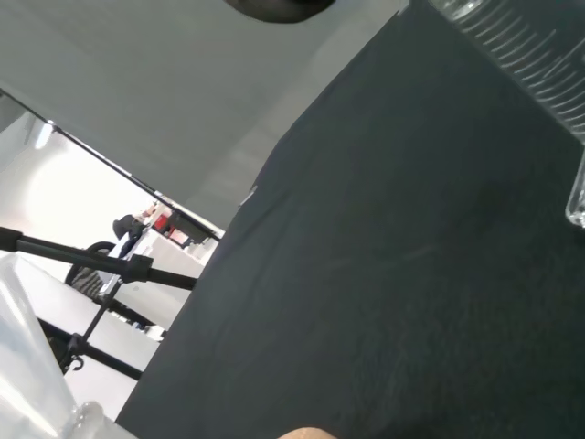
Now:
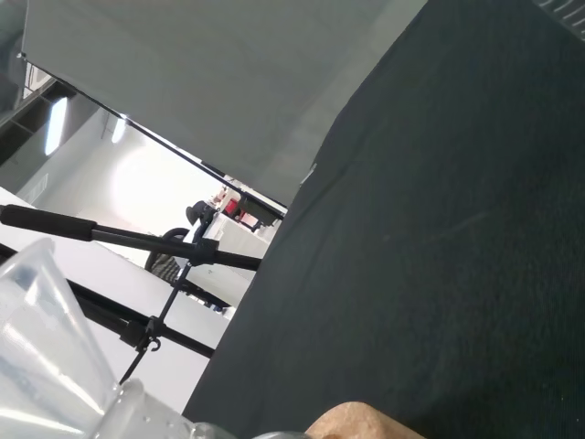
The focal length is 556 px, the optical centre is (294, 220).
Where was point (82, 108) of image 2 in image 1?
[7, 111]
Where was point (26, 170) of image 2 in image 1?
out of view
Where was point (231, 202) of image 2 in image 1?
[161, 218]
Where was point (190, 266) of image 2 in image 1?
[121, 283]
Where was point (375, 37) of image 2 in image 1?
[316, 66]
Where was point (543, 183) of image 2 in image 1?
[487, 222]
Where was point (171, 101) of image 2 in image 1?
[106, 110]
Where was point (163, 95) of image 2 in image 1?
[97, 104]
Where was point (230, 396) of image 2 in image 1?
[162, 420]
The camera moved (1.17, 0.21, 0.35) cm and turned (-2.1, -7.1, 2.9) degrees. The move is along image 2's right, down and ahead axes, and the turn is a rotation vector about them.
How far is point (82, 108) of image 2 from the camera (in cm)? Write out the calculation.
Match in image 1: (7, 111)
Lens distortion: small
Without the rotation = (7, 111) rotated by (2.1, 7.1, -2.9) degrees = (82, 108)
Parallax in x = 82 - 82 = 0 px, too small to triangulate
Depth ≈ 550.5 cm
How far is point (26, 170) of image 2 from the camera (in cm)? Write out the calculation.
Match in image 1: out of view, so can't triangulate
Depth ≈ 516.7 cm
